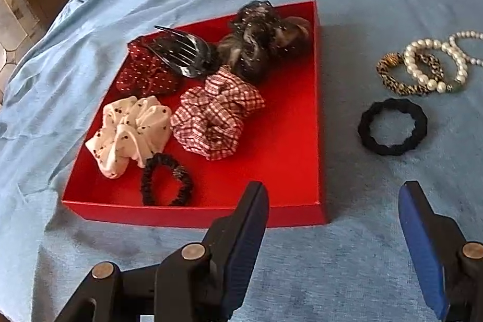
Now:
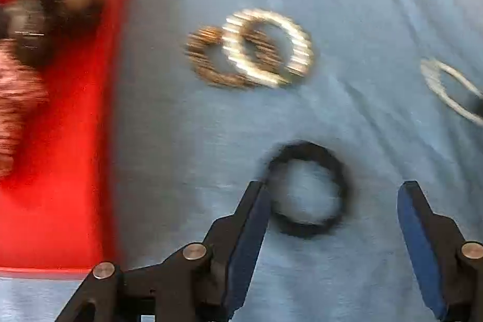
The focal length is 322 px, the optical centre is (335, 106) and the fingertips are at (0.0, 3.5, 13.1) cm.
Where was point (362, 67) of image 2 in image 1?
out of view
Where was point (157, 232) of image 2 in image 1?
[360, 193]
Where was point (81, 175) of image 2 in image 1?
[300, 155]
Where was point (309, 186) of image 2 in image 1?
[473, 160]
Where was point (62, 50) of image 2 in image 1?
[272, 72]
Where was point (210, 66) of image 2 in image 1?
[396, 80]
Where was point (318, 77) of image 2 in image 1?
[473, 84]
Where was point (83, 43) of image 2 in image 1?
[290, 67]
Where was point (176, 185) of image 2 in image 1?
[374, 161]
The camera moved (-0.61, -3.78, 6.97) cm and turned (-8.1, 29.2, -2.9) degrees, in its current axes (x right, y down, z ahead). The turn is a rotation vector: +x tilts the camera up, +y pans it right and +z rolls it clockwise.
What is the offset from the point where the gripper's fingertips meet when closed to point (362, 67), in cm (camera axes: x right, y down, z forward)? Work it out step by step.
Match in image 1: out of view, so can't triangulate
Estimated depth ≈ 24.8 cm
Right of the camera = (x − centre x) × depth / focal length = (362 − 335) × 24.8 / 322 = 2.1 cm
Down from the camera = (y − centre y) × depth / focal length = (67 − 106) × 24.8 / 322 = -3.0 cm
From the fingertips = (right, down, depth) − fingertips = (2.1, -3.0, 24.8) − (0.0, 3.5, 13.1) = (2.1, -6.5, 11.7) cm
Between the fingers? no
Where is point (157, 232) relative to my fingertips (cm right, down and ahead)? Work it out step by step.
Match in image 1: (360, 193)
Lens distortion: too large to triangulate
Estimated depth ≈ 13.8 cm
Right of the camera ≈ -9.1 cm
Down from the camera ≈ 6.5 cm
From the fingertips = (right, down, depth) − fingertips = (-9.1, 6.5, 13.8) − (0.0, 3.5, 13.1) = (-9.1, 3.0, 0.7) cm
Between the fingers? no
